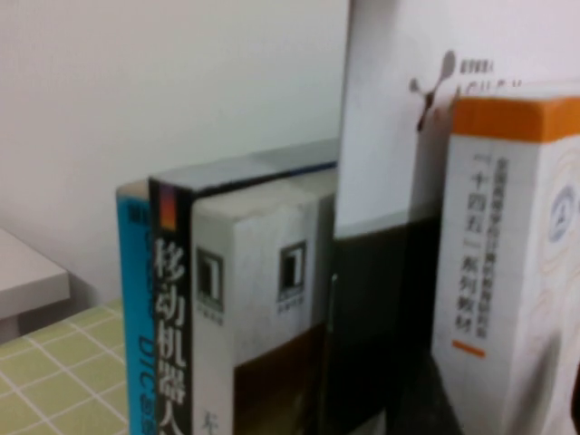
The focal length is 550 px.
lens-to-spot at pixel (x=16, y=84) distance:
635 mm
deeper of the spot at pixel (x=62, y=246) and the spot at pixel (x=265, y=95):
The spot at pixel (x=62, y=246)
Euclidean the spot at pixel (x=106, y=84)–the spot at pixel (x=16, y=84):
153 mm
